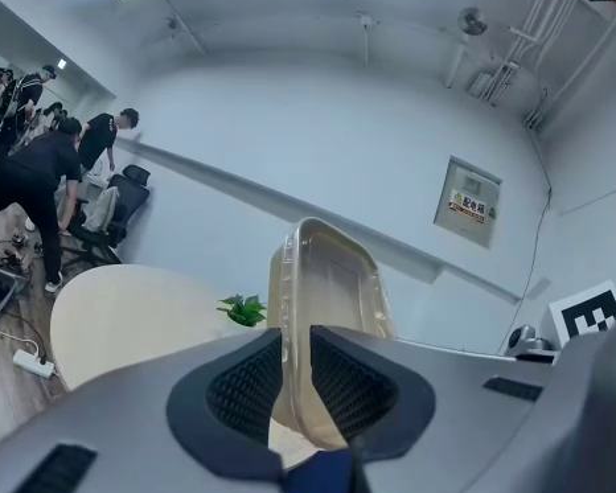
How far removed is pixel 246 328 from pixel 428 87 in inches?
88.42

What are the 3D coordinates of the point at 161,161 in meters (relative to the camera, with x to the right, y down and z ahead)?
(-1.723, -0.993, 1.884)

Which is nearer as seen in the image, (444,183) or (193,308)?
(193,308)

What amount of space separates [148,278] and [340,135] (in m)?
1.550

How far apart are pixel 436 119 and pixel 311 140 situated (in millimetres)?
1063

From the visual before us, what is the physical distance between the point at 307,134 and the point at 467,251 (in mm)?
1459

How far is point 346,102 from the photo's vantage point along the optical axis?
144.5 centimetres

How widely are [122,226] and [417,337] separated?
2.705 m

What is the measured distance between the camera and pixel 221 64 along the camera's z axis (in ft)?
5.935

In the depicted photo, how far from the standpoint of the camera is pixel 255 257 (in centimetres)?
152.9

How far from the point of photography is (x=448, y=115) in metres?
1.298

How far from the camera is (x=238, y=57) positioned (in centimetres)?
177.5

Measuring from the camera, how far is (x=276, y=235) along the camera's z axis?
5.021ft

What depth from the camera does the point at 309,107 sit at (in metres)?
1.492

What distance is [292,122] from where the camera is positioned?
1.499m

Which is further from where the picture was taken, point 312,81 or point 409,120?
point 312,81

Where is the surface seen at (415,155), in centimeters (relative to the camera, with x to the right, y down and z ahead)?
(80.7, -65.9, 130.7)

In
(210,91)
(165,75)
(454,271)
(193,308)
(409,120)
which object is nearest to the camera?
(193,308)

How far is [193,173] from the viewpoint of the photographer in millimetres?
1767

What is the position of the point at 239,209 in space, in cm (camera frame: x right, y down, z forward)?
(-58.0, -31.5, 161.8)

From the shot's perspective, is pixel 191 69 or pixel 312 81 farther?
pixel 191 69

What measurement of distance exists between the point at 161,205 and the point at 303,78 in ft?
6.423

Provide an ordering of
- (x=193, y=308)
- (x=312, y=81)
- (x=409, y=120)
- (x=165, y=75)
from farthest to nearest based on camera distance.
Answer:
(x=165, y=75) > (x=312, y=81) > (x=409, y=120) > (x=193, y=308)
